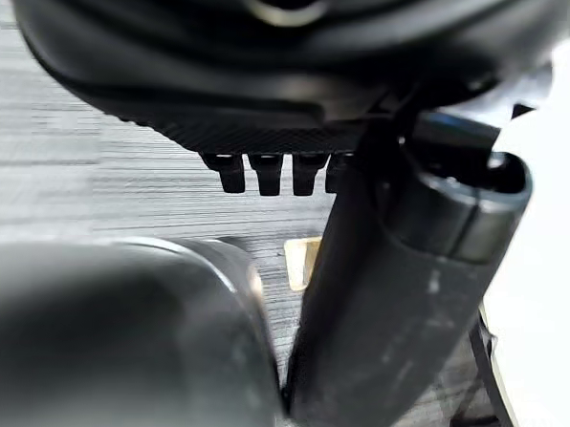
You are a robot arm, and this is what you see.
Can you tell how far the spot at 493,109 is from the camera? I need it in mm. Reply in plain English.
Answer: The spot at 493,109 appears at a camera distance of 50 mm.
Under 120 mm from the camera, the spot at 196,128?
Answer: yes
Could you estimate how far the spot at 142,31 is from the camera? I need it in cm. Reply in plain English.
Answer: In this image, the depth of the spot at 142,31 is roughly 4.6 cm.
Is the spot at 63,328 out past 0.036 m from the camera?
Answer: yes
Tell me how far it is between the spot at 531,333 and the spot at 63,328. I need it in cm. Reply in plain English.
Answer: A string stretched from the spot at 531,333 to the spot at 63,328 would measure 42.8 cm.
